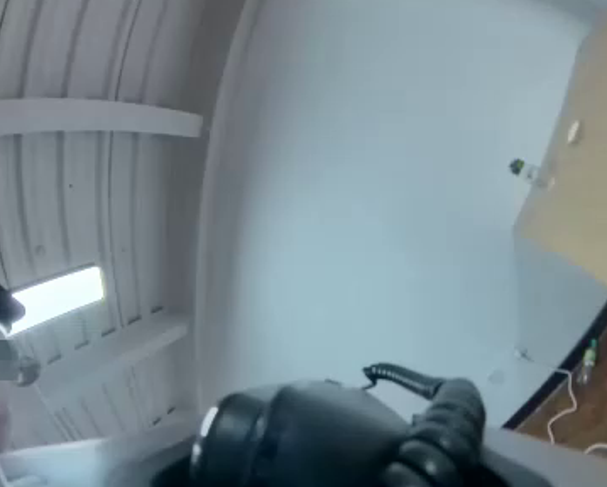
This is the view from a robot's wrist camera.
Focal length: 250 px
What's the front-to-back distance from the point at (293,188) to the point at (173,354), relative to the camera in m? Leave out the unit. 0.84
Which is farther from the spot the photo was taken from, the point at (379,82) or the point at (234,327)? point at (234,327)
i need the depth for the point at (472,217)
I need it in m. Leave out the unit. 1.05
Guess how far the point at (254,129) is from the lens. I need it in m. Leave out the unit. 1.57
